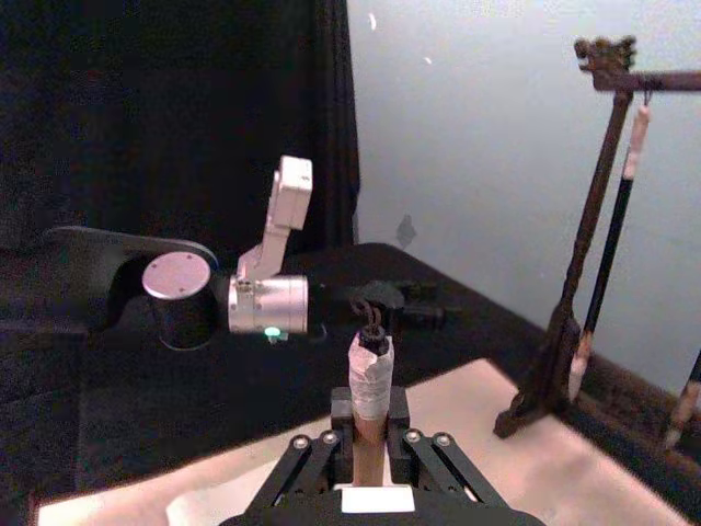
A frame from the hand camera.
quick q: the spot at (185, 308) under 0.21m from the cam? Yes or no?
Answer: No
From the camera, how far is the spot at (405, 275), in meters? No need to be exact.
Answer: Approximately 0.82m
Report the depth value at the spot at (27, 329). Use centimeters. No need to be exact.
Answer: Approximately 38cm
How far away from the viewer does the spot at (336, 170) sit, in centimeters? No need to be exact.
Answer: Approximately 102cm
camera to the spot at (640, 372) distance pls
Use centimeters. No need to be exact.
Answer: Approximately 53cm
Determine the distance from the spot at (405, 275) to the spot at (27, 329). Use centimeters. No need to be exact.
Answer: Approximately 59cm
